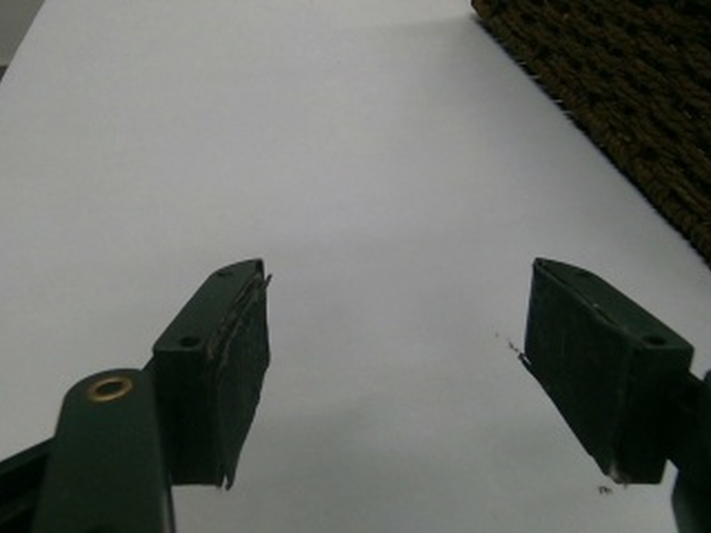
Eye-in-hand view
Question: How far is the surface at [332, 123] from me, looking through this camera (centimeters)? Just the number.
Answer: 23.3

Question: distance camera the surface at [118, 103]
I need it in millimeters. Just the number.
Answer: 236

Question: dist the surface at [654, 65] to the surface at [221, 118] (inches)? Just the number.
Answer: 7.4

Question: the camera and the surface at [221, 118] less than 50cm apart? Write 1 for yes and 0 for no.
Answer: 1

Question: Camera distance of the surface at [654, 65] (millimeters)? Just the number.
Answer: 194

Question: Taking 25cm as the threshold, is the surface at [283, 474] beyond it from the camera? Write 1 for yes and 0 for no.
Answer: 0

